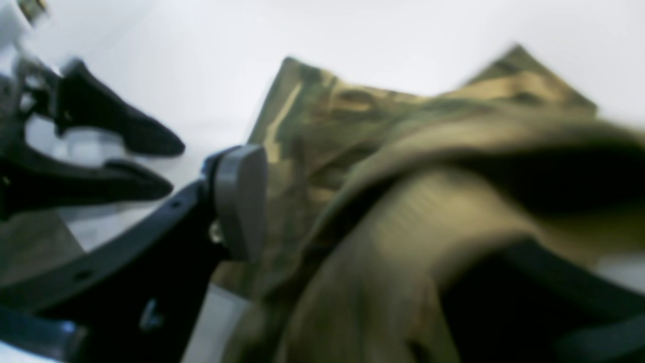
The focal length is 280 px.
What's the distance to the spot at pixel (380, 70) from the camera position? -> The camera is 23.3 cm from the spot at pixel (380, 70).
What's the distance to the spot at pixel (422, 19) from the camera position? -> The camera is 23.7 cm from the spot at pixel (422, 19).
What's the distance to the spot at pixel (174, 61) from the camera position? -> The camera is 25.5 cm from the spot at pixel (174, 61).
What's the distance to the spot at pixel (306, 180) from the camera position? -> The camera is 18.9 cm from the spot at pixel (306, 180).
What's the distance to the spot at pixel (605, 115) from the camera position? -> The camera is 20.6 cm from the spot at pixel (605, 115).
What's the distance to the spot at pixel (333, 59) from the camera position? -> The camera is 24.0 cm from the spot at pixel (333, 59).
